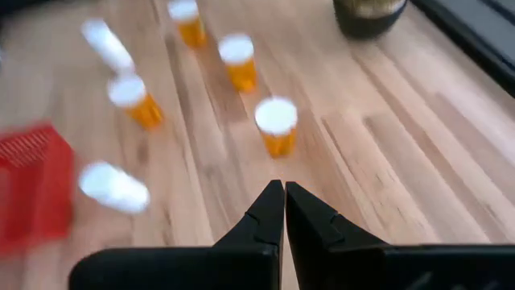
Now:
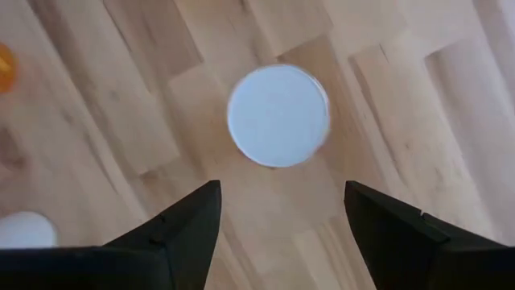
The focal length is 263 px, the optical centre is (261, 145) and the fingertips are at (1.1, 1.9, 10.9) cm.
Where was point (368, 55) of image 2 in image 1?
[331, 116]
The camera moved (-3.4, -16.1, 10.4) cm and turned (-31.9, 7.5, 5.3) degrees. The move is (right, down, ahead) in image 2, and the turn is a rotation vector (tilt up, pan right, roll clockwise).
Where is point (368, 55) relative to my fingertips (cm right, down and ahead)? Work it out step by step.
Same point in image 1: (331, 116)
Lens distortion: small
With the camera's turn undone = (331, 116) rotated by (31.9, -7.5, -5.3) degrees = (296, -65)
Shift in y = -65 − 55 = -120 px
Pixels from centre = -65 − 145 = -210 px
Depth = (focal length × move down − pixels from centre × move ahead) ÷ shift = (263 × (-16.1) − (-210) × 10.4) ÷ (-120) = (-4234.3 − (-2184)) ÷ (-120) = -2050.3 ÷ (-120) = 17.1 cm
Right of the camera = (x − centre x) × depth ÷ focal length = (368 − 261) × 17.1 ÷ 263 = 7.0 cm
Down from the camera = (y − centre y) × depth ÷ focal length = (55 − 145) × 17.1 ÷ 263 = -5.9 cm
From the fingertips = (right, down, depth) − fingertips = (7.0, -5.9, 17.1) − (1.1, 1.9, 10.9) = (5.9, -7.8, 6.2) cm
Is that point where the fingertips would close? no
